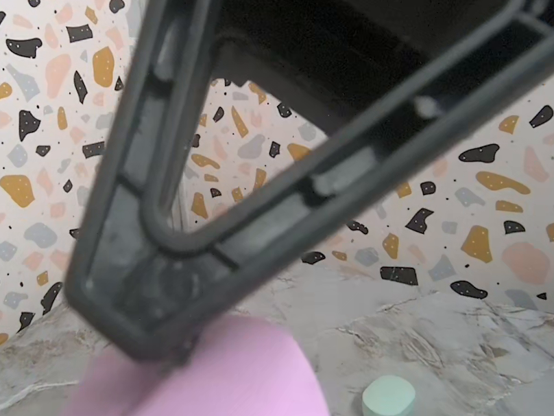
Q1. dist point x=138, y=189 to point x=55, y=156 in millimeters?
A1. 702

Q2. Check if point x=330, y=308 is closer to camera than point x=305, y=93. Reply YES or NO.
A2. NO

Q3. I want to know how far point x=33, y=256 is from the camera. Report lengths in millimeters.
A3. 666

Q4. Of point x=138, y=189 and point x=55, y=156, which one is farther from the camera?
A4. point x=55, y=156

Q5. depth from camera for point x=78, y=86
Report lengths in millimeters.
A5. 697

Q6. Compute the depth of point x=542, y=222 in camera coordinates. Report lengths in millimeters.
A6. 723

